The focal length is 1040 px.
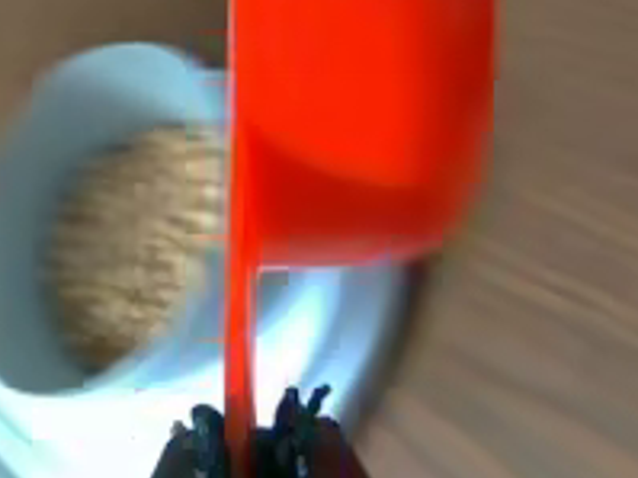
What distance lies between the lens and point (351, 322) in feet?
1.097

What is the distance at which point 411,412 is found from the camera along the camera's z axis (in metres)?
0.343

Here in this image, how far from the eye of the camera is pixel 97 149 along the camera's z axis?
0.379 metres

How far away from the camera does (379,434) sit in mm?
347

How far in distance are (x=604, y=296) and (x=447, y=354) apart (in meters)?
0.053

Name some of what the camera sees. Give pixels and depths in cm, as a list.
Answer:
- red scoop (363, 20): 10.6 cm

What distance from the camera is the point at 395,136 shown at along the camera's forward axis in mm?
108

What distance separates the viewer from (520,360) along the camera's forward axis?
329 mm

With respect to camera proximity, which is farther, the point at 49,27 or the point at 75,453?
the point at 49,27

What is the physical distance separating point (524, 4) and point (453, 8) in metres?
0.267

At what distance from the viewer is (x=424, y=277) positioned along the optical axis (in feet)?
1.162

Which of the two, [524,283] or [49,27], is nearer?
[524,283]

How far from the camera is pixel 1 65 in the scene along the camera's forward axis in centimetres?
52.0

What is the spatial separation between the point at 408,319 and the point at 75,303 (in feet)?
0.382

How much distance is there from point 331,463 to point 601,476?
0.244 metres

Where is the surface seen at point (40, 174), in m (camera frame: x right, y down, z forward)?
(-0.103, -0.024, 0.375)

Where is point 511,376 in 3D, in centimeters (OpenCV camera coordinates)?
(5.8, 4.1, 33.0)
